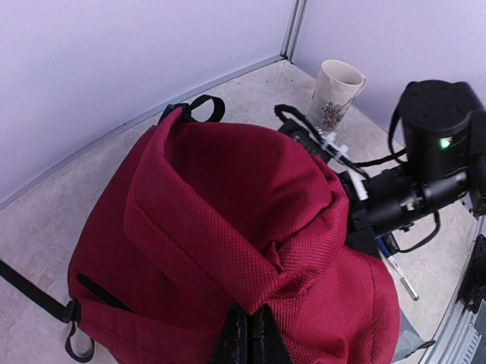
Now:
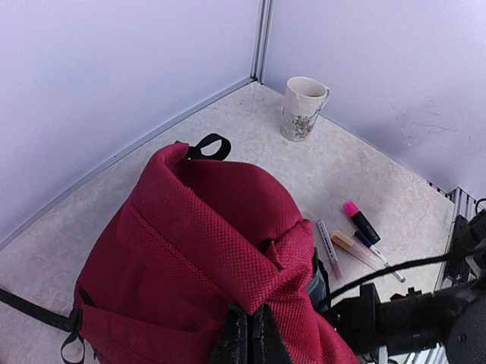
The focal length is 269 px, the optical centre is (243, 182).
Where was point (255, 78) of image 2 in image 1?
[285, 56]
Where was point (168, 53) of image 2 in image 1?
[194, 18]
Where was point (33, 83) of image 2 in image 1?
[38, 40]
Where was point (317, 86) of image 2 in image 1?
[353, 73]
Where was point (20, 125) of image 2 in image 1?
[21, 84]
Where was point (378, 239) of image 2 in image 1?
[398, 250]
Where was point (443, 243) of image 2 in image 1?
[462, 262]
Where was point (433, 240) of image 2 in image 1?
[452, 257]
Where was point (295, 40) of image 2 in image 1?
[333, 21]
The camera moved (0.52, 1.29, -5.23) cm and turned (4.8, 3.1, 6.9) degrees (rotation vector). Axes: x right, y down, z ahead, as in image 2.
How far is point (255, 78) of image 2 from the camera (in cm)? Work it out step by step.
In image 1: (285, 56)
Lens distortion: too large to triangulate
Depth ≈ 87.6 cm
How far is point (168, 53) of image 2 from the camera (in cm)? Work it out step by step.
In image 1: (194, 18)
Lens distortion: too large to triangulate
Depth ≈ 54.6 cm
